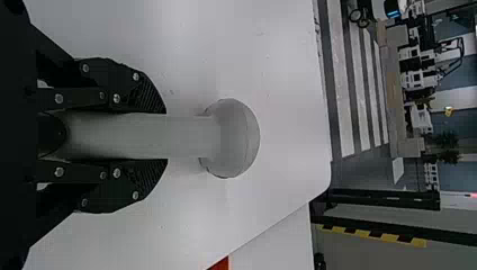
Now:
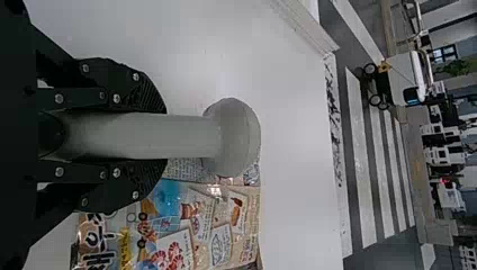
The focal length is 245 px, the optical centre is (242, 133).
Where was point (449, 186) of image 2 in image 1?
[420, 107]
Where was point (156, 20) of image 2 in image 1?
out of view
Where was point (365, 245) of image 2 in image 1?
[343, 155]
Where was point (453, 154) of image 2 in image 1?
[427, 78]
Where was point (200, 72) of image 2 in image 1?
out of view
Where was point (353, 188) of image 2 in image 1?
[333, 102]
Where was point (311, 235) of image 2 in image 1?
[285, 15]
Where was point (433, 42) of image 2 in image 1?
out of view
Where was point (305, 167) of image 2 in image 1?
out of view
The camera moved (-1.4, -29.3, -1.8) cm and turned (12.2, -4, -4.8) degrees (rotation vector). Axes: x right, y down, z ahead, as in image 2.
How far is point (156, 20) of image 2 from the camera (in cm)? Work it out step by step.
Match in image 1: out of view, so can't triangulate
Depth by eye ≈ 28.4 cm
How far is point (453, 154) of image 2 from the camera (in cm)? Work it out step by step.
Match in image 1: (427, 78)
Lens distortion: small
Corrected for the turn = (427, 78) rotated by (-12.2, 4, 4.8) degrees = (454, 146)
Parallax in y = 146 − 154 = -8 px, too small to triangulate
Depth by eye ≈ 768.6 cm
